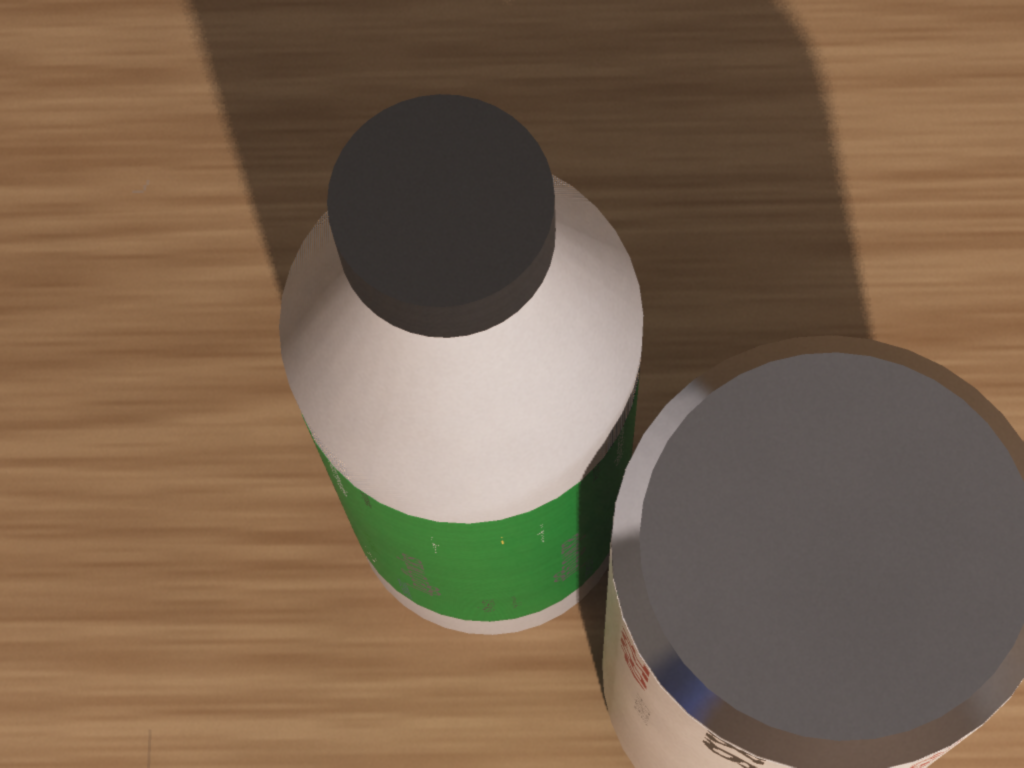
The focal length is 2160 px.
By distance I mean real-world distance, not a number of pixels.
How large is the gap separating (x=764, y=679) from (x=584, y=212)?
0.246ft

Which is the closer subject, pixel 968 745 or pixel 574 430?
pixel 574 430

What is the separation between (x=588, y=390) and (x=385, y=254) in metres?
0.050

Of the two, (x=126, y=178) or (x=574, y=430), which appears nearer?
(x=574, y=430)

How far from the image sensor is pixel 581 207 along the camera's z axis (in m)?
0.328

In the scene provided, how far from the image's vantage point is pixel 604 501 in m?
0.374

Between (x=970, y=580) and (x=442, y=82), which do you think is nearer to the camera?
(x=970, y=580)

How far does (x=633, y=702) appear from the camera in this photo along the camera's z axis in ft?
1.180

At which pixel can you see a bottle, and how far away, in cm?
(466, 364), 30.2 cm

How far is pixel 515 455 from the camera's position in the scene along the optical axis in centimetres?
31.9

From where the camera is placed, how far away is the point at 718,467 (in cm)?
31.9

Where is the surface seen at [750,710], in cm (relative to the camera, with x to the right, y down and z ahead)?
(3.4, 4.7, 30.9)

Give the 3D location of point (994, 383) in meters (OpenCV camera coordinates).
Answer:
(0.100, 0.000, 0.448)

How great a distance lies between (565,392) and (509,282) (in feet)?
0.128

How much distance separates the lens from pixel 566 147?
1.530 feet

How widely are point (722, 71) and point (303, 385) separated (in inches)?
6.98

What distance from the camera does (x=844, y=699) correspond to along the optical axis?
0.309m

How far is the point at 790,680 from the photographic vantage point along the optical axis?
0.310 metres
